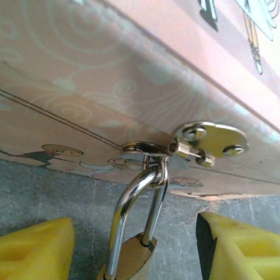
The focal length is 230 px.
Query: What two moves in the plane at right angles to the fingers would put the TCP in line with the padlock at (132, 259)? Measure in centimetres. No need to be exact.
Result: 0 to the left and 1 down
